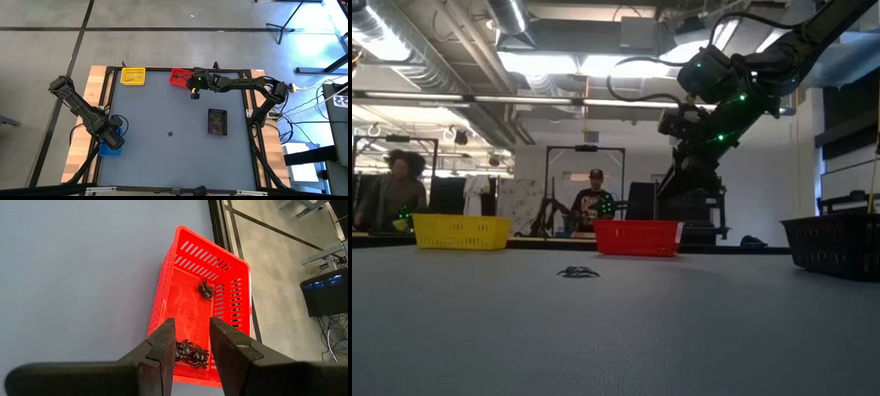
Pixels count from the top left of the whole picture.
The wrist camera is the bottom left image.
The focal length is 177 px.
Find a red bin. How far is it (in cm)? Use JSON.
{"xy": [179, 281], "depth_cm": 23.8}
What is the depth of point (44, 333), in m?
0.15
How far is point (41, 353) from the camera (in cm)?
14.5
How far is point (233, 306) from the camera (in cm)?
23.0
